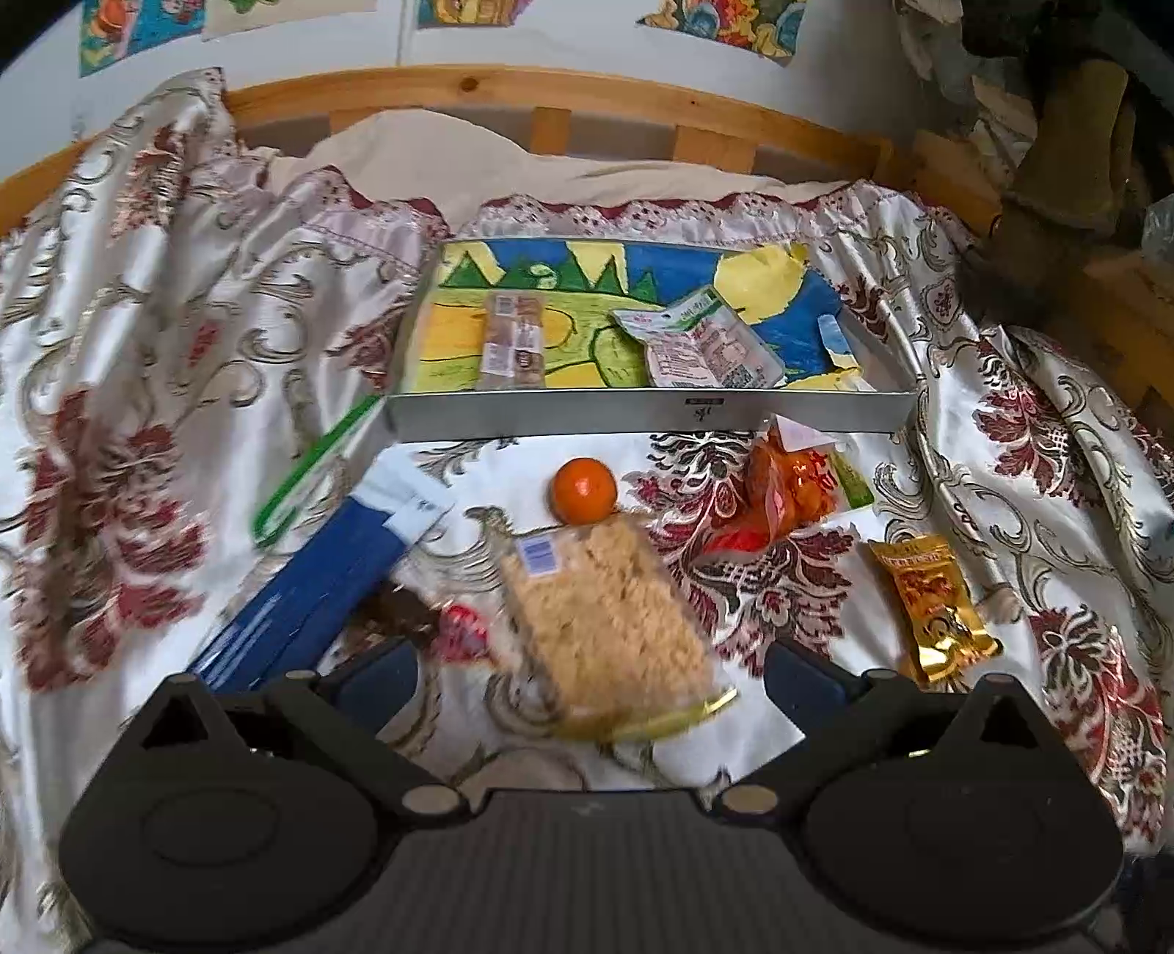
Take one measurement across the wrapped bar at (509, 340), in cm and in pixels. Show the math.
True size ≈ 3.9 cm
Opposite edges: (483, 340), (543, 340)
Apparent size = 543 − 483 = 60 px
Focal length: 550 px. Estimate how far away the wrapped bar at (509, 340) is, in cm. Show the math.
Depth = focal length × true size ÷ apparent size = 550 × 3.9 ÷ 60 = 35.8 cm
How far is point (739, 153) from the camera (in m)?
0.616
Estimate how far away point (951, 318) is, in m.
0.442
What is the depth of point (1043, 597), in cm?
26.7
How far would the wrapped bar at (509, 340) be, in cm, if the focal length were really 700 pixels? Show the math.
Depth = focal length × true size ÷ apparent size = 700 × 3.9 ÷ 60 = 45.5 cm
